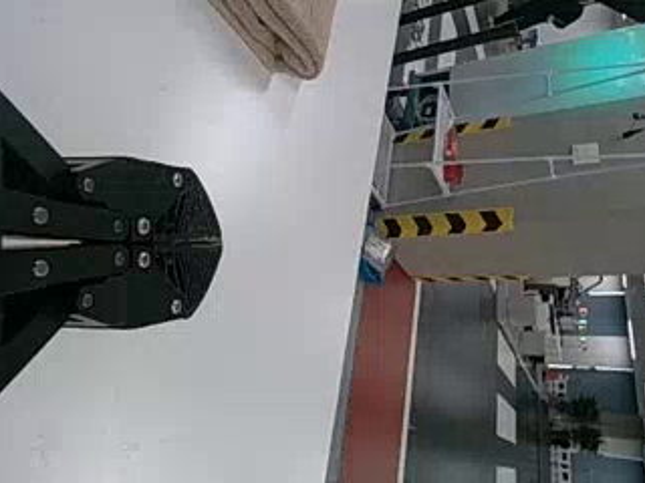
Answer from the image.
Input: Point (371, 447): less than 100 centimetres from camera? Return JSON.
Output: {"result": false}
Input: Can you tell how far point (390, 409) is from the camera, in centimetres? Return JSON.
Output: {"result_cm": 274.4}
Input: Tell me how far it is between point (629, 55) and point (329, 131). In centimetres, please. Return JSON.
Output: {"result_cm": 267.7}
